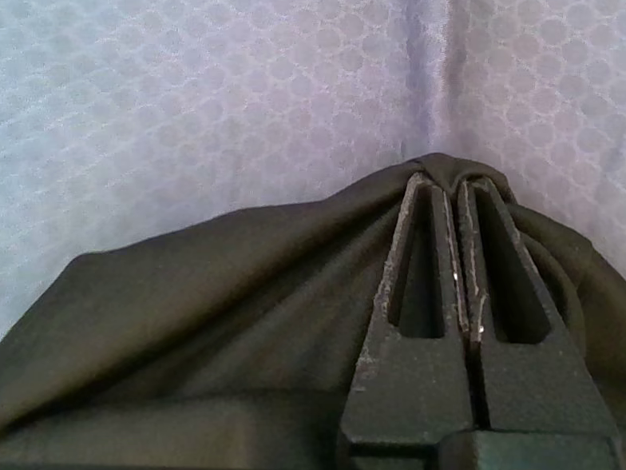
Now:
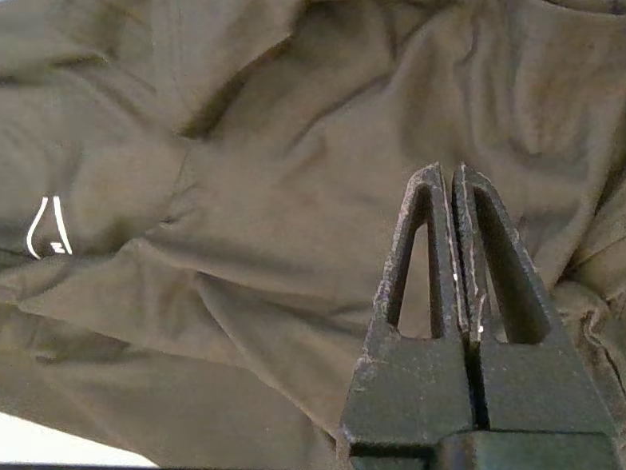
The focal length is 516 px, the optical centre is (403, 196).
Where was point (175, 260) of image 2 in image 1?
out of view
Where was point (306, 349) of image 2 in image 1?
out of view
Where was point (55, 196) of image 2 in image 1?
out of view
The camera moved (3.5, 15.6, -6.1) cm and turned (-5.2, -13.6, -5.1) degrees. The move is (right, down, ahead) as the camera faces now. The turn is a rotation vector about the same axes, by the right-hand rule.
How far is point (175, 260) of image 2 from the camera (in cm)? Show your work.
Same point in image 1: out of view, so can't triangulate
Estimated depth: about 25.6 cm
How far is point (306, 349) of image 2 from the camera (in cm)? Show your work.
Same point in image 1: out of view, so can't triangulate
Estimated depth: about 23.0 cm
